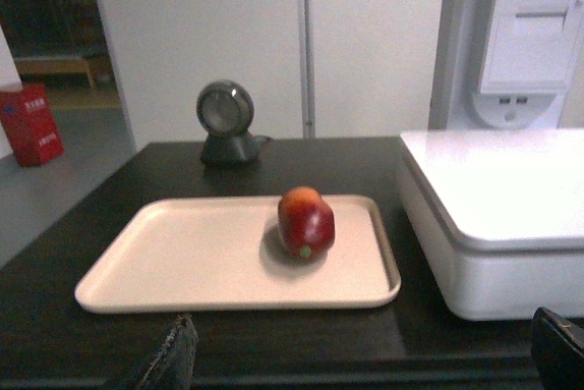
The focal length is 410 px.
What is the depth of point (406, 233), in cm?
47.4
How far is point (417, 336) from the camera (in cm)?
33.5
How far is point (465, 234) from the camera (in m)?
0.300
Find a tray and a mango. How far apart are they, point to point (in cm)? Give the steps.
Tray: at (172, 255), depth ≈ 44.7 cm
Mango: at (307, 225), depth ≈ 40.2 cm
Difference across the image ≈ 15.3 cm
Depth difference = 44.7 - 40.2 = 4.5 cm
Distance = sqrt(difference across the image^2 + depth difference^2) = sqrt(15.3^2 + 4.5^2) = 15.9 cm
